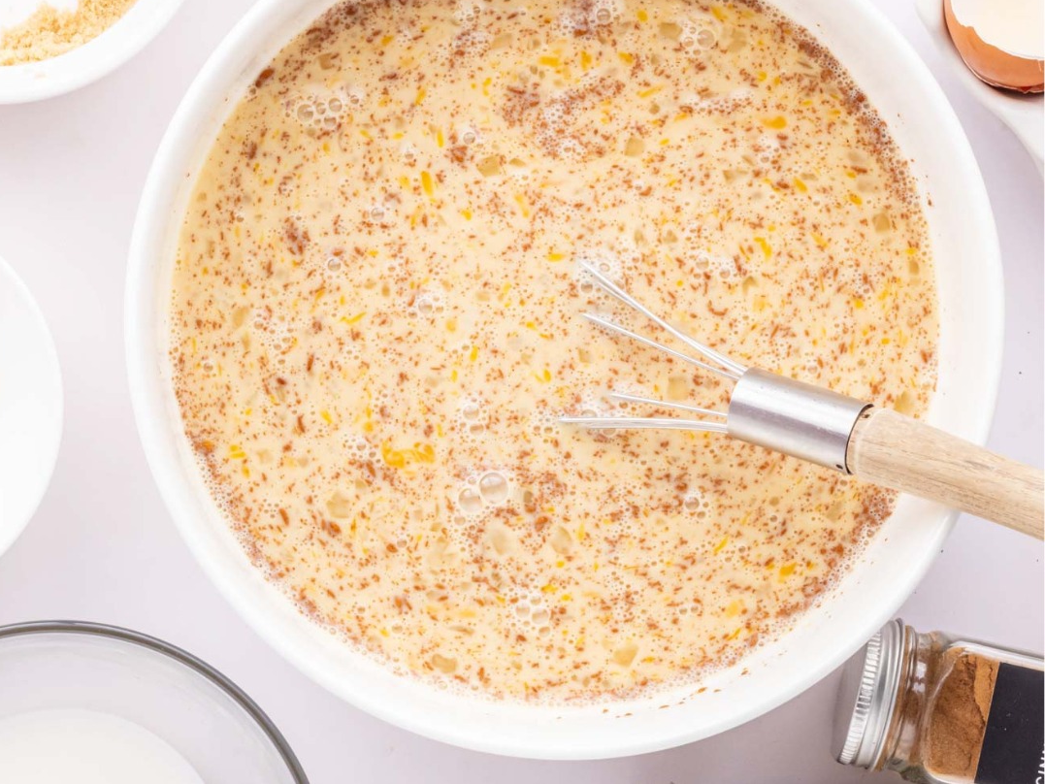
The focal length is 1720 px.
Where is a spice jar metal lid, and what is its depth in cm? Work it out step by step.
Pixel: (868, 698)
Edge pixels: (848, 765), (890, 621)
Size in the image = sqrt((890 - 848)^2 + (765 - 621)^2) = 150 px
Actual size ≈ 4.3 cm
Depth = focal length * actual size / size in the image = 1720 * 4.3 / 150 = 49.3 cm
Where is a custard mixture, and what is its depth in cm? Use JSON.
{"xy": [484, 341], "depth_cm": 50.7}
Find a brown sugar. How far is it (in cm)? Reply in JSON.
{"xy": [48, 20], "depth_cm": 54.3}
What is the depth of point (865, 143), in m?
0.504
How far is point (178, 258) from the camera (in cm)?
50.2
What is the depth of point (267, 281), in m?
0.508
